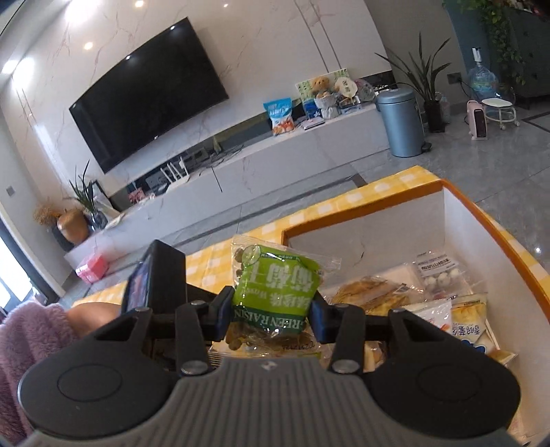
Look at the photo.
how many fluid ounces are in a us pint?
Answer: there are 16 us fluid ounces in a us pint.
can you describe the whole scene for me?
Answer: a black gripper is holding a clear packet with a green label next to an open cardboard box with several packaged items inside. the box sits on a yellow checkered surface, and there's a person in a fuzzy purplish sleeve at the left edge. behind that is a room with a wall-mounted tv, a long white ledge, some plants and a grey bin.
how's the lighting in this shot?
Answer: it's bright indoors, with strong light coming from a window on the left.
camera to the point at (x=275, y=289) distance pls
A rough figure will do. Spell it out.
Answer: twelve centimetres
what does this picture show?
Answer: it shows a robot-style gripper holding a green-labelled packet beside an open box of packaged goods in a living space.
